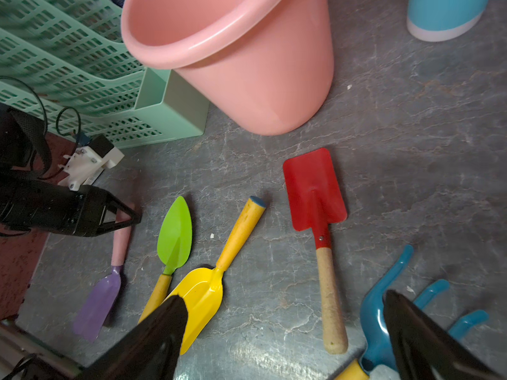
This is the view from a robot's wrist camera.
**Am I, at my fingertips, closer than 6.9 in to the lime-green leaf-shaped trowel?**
no

